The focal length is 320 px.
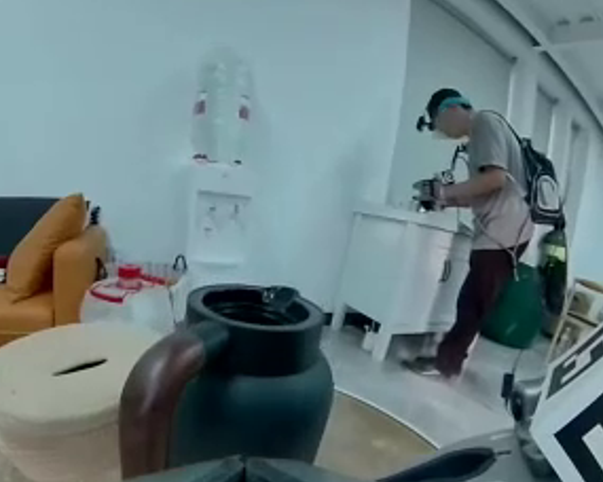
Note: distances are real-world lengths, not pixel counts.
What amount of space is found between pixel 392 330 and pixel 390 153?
1133mm

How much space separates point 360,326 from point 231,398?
2.087m

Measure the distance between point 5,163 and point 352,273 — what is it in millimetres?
1969

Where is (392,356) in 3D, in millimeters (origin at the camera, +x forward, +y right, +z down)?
(1785, 549, 653)

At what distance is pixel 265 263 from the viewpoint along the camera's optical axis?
1808 mm

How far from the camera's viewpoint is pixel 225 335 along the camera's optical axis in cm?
16.9

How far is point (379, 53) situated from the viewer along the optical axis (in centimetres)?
197.2

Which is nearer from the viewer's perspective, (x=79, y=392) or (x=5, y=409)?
(x=5, y=409)

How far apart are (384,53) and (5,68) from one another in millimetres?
2085

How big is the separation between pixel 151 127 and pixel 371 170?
4.291ft

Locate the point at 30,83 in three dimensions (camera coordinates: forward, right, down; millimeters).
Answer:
(1114, -1178, -800)

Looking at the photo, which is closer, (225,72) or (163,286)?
(163,286)

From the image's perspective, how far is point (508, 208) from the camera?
1.385 meters

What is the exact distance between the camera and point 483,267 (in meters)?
1.468

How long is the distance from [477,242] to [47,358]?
167.1 centimetres

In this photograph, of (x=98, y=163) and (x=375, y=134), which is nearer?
(x=98, y=163)

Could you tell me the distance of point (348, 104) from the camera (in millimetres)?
1914

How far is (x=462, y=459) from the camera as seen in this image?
0.164m

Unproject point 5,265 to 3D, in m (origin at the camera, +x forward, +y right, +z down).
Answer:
(0.893, -1.105, 0.041)

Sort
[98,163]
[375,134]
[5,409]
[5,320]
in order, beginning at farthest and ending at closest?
[375,134] > [98,163] > [5,320] > [5,409]

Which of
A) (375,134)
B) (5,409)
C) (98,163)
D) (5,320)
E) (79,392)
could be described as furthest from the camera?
(375,134)

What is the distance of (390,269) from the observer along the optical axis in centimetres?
172.8

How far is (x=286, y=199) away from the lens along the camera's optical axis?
181.2 centimetres
